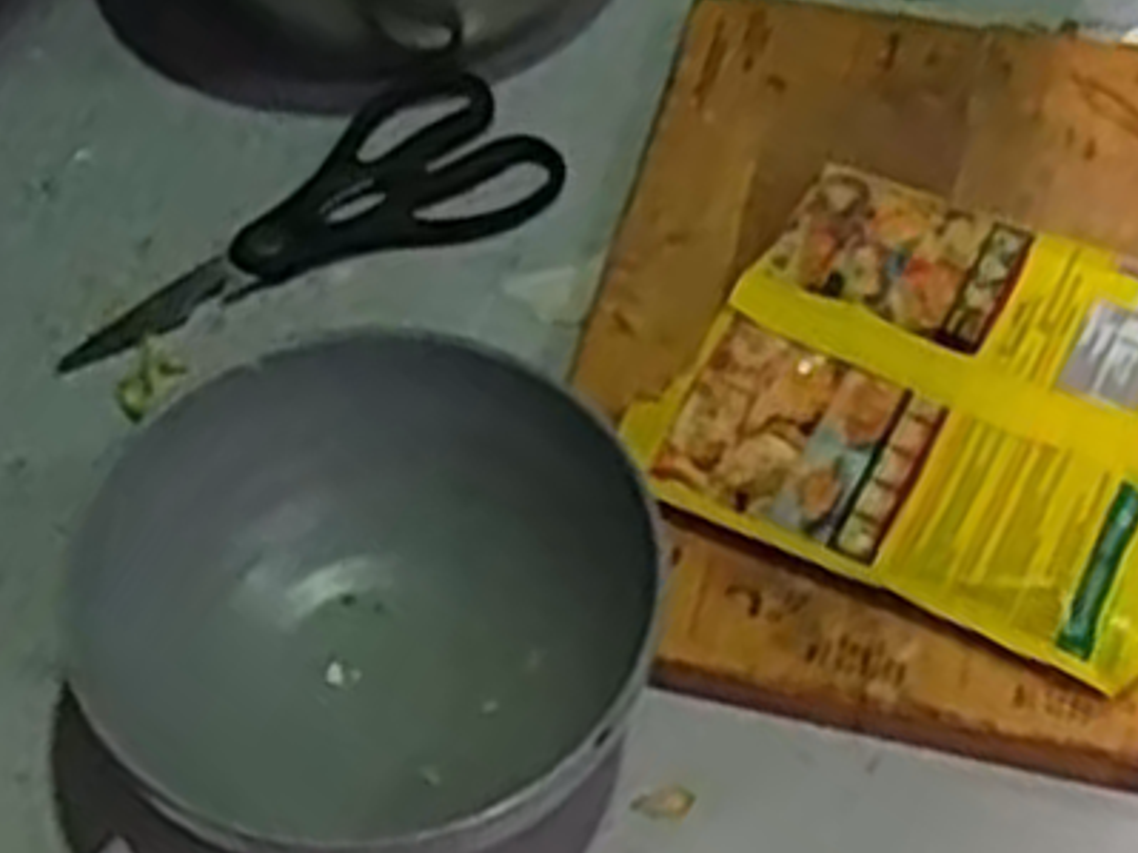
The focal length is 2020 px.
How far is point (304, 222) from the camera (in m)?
0.733
